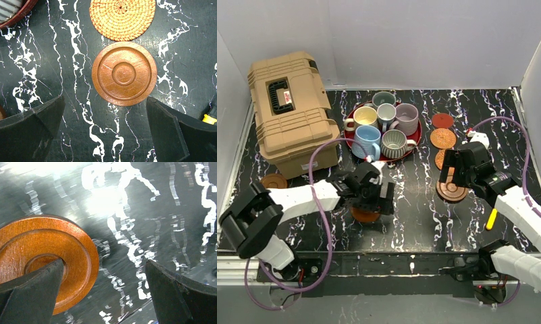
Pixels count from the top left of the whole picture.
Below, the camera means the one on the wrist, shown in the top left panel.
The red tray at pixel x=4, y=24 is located 0.229 m from the end effector's fingertips.
